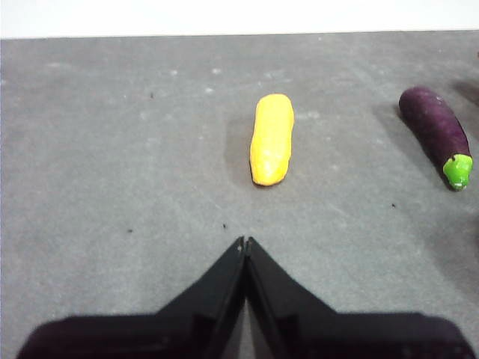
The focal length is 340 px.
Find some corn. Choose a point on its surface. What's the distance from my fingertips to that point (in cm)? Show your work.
Where the fingertips would meet: pixel (244, 248), depth: about 13.3 cm
Corn: pixel (271, 137), depth: about 31.0 cm
Ahead = object depth - fingertip depth = 31.0 - 13.3 = 17.7 cm
Right of the fingertips: about 2.4 cm
Down from the fingertips: about -6.5 cm
Distance = sqrt(ahead^2 + right^2 + down^2) = sqrt(17.7^2 + 2.4^2 + (-6.5)^2) = 19.0 cm
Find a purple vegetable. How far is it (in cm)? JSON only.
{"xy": [435, 134], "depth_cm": 34.3}
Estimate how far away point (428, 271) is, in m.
0.235
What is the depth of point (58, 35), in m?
0.610
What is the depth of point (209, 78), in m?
0.490
